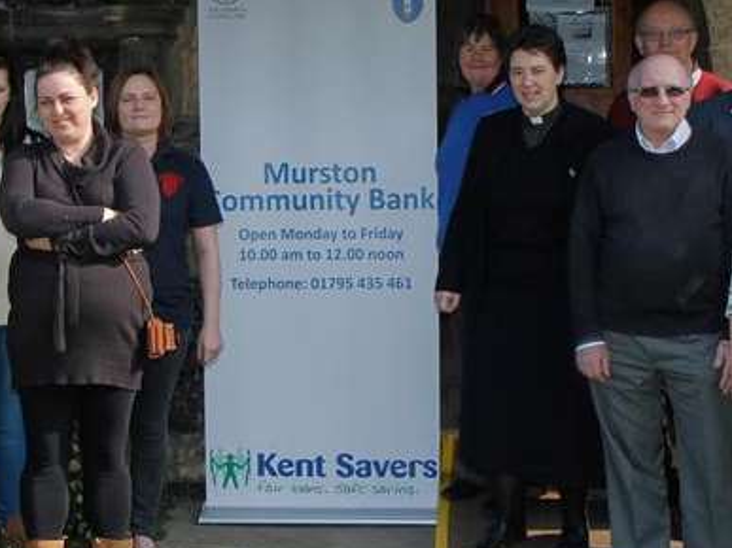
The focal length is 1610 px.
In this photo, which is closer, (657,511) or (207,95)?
(657,511)

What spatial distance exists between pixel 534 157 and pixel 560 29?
2.85 metres

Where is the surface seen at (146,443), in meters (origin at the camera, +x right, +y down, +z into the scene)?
(-0.76, 0.58, 5.57)

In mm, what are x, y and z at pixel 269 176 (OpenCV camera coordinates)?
(-374, -377, 6222)

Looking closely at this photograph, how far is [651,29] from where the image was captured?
573 cm

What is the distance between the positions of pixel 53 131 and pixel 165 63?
7.94 feet

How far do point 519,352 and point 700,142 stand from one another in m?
0.99

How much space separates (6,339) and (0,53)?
1006mm

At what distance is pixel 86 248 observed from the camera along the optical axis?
489 centimetres

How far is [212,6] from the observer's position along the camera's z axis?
6.18 metres

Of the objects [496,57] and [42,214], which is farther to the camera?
[496,57]

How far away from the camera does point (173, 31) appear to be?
24.2 ft

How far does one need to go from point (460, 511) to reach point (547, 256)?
1360 millimetres

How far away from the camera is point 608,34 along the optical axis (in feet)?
26.5

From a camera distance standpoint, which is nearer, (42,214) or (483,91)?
(42,214)

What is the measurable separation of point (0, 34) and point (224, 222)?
81.5 inches

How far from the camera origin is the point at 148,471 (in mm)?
5620

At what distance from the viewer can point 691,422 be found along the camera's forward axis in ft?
16.5

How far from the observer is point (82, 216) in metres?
4.85

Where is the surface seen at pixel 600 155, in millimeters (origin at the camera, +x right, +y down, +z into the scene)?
(736, -372, 5066)

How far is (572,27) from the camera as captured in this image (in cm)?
810
